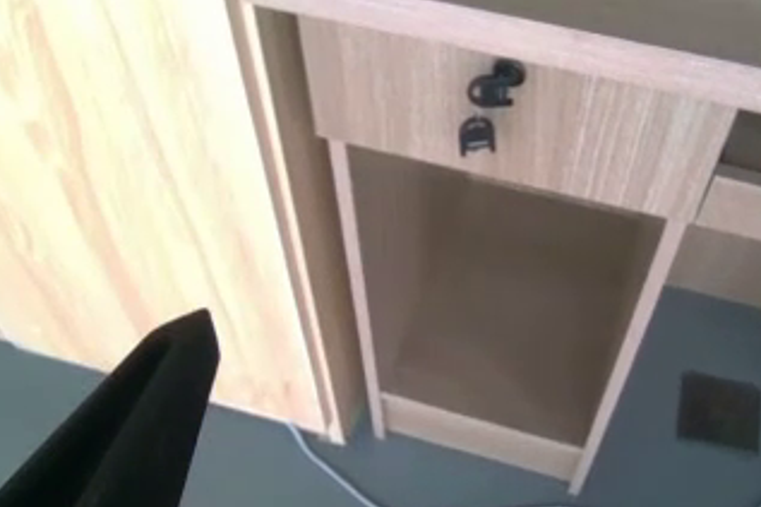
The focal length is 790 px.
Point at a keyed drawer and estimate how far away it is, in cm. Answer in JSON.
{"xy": [603, 142], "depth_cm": 55.4}
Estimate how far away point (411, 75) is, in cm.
54.9
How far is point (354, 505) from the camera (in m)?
1.103
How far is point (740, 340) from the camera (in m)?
1.230
